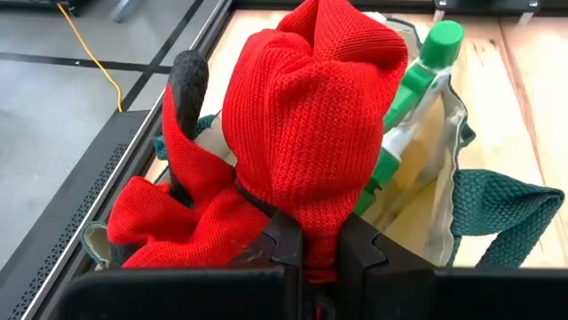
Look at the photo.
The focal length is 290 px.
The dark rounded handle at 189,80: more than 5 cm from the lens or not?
Yes
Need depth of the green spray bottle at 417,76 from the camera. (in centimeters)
It's roughly 11.0 cm from the lens.
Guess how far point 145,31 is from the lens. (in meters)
The depth is 1.902 m.
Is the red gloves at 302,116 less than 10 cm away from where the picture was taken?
Yes
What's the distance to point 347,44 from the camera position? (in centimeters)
It's 8.4 cm away.
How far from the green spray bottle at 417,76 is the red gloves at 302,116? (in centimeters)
I get 6.0 cm.
